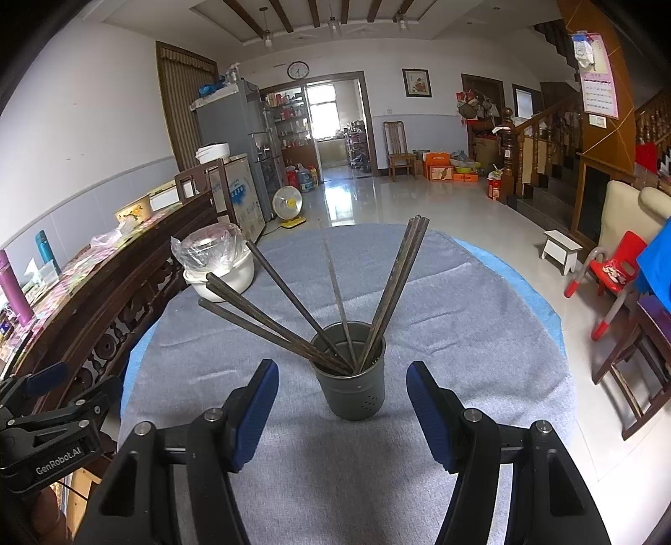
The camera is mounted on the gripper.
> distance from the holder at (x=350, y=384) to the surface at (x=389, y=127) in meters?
4.72 m
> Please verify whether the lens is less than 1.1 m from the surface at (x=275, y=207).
No
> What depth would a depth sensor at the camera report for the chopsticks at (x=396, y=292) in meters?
0.25 m
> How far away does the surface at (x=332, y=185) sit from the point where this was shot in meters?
4.22 m
